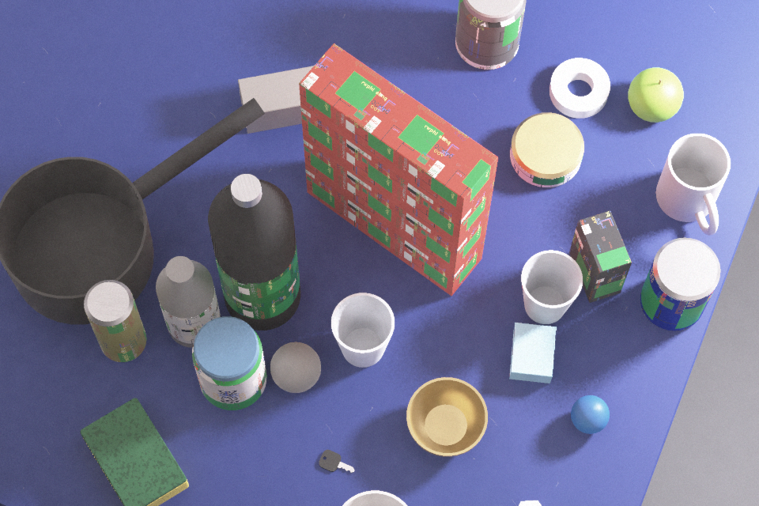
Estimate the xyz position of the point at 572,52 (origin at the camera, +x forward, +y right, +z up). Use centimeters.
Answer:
(223.0, 23.3, 24.3)

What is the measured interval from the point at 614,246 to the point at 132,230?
55.7 centimetres

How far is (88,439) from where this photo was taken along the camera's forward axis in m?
2.017

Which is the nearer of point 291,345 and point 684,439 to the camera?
point 291,345

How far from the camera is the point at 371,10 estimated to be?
2.249 metres

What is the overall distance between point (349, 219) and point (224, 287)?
0.192 m

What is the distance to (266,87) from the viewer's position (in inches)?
84.81

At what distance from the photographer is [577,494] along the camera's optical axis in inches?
80.02

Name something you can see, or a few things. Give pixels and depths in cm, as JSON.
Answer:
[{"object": "key", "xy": [333, 462], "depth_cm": 204.1}, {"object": "can", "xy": [680, 284], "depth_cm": 200.5}]

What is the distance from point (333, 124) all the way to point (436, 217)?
0.146 metres

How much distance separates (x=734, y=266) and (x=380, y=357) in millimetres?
1172

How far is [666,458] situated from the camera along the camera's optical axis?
2964mm

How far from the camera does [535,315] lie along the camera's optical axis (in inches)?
81.70

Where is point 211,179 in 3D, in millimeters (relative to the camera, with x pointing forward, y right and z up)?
(2166, -198, 86)

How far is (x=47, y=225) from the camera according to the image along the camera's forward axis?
2.140 meters

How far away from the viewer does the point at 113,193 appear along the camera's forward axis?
2137 millimetres

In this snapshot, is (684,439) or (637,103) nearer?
(637,103)

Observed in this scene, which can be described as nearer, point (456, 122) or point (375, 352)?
point (375, 352)
